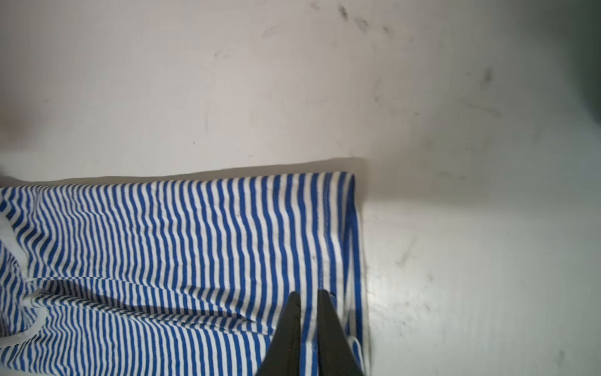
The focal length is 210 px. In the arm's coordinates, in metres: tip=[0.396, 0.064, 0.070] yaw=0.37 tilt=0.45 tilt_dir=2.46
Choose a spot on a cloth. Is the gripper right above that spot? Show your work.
Cloth: pixel (151, 276)
Going straight down, the gripper lands at: (323, 254)
Gap right in the image ≈ -0.158 m
Gap up in the image ≈ -0.035 m
Image right, in the arm's axes = (cos(yaw), sin(yaw)) = (cos(0.37), sin(0.37)) = (0.932, 0.362)
Image up, in the arm's axes = (-sin(yaw), cos(yaw)) = (-0.362, 0.932)
Move = gap right × image right + gap up × image up = -0.158 × (0.932, 0.362) + (-0.035) × (-0.362, 0.932) = (-0.135, -0.090) m
Target = tip + move = (0.396, 0.064) + (-0.135, -0.090) = (0.261, -0.026) m
Distance to move = √((-0.135)² + (-0.090)²) = 0.162 m
Lined up (within 0.02 m)? 0.162 ≥ 0.02, so no
